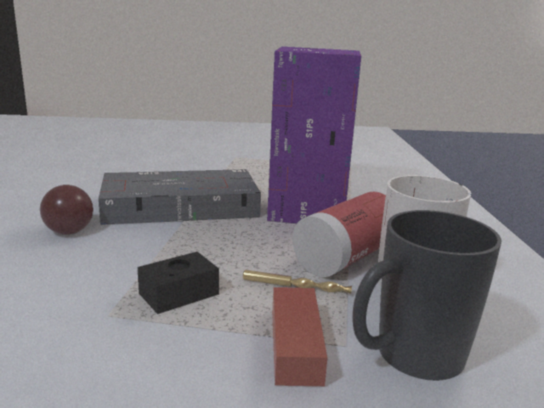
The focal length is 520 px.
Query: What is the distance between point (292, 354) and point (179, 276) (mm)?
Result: Around 138mm
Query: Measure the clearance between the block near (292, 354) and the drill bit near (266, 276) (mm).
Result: Around 37mm
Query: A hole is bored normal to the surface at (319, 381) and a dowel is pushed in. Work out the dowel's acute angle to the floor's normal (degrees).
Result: Around 90 degrees
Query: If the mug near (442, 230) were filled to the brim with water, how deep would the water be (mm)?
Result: Around 99mm
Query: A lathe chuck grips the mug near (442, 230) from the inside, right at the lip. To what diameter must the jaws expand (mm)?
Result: Around 75mm
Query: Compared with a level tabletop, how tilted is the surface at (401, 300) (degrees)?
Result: Around 87 degrees
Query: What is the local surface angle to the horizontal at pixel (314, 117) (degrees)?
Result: Around 90 degrees
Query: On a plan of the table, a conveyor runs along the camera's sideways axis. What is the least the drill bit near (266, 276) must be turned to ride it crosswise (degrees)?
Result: Around 79 degrees
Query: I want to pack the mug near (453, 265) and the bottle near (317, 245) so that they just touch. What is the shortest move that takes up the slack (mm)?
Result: Around 75mm
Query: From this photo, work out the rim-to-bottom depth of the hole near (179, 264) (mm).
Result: Around 4mm
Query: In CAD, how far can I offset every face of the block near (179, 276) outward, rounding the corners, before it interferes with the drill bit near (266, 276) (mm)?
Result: Around 32mm
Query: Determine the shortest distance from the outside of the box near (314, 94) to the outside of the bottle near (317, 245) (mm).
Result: Around 17mm
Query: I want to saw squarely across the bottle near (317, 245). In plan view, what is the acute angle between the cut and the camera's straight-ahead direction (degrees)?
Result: Around 48 degrees
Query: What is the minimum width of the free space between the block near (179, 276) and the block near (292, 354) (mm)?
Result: Around 56mm
